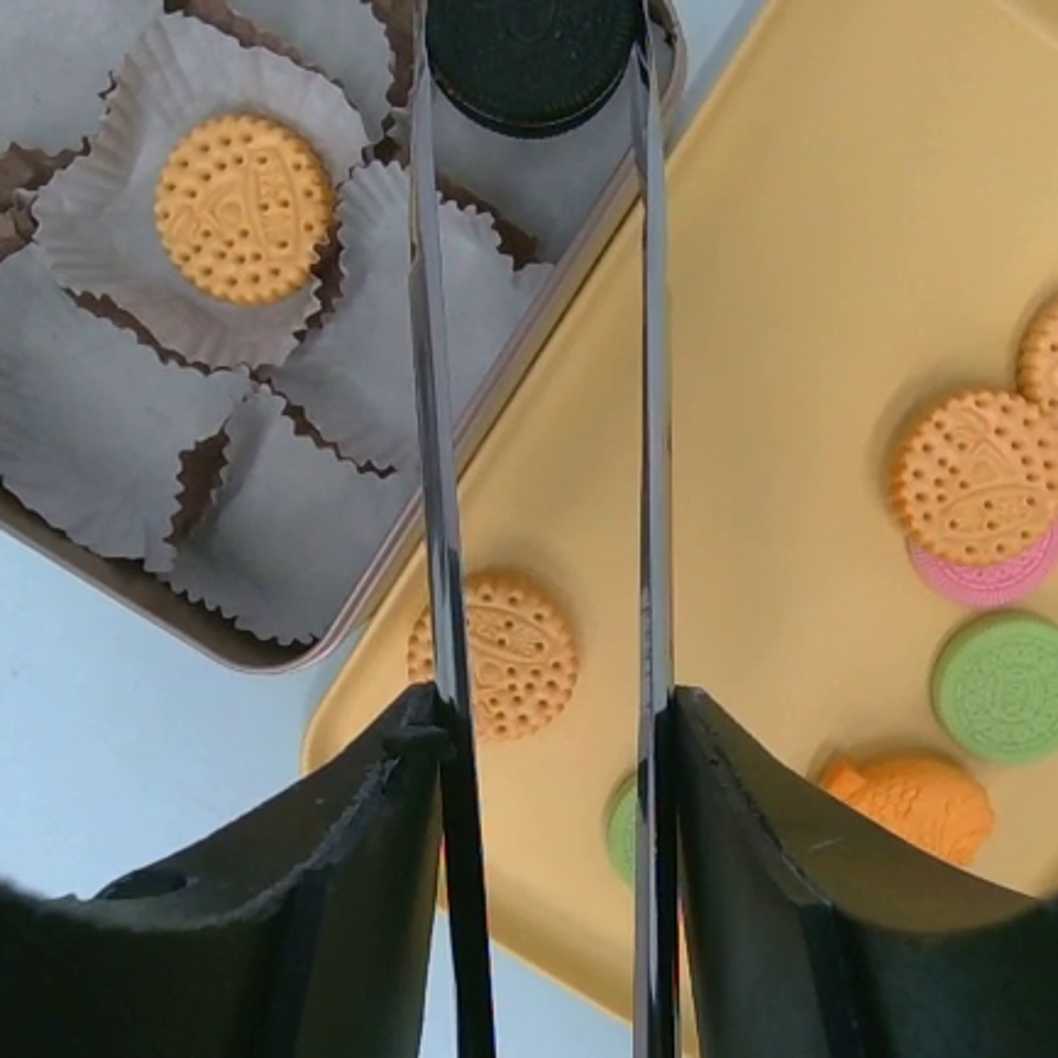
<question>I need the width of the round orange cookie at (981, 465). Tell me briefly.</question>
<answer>Side to side, the width of the round orange cookie at (981, 465) is about 4.6cm.</answer>
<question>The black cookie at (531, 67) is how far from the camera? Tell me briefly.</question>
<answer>The distance between the lens and the black cookie at (531, 67) is 19.2cm.</answer>
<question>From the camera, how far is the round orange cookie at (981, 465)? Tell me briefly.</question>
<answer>In this image, the depth of the round orange cookie at (981, 465) is roughly 25.6cm.</answer>
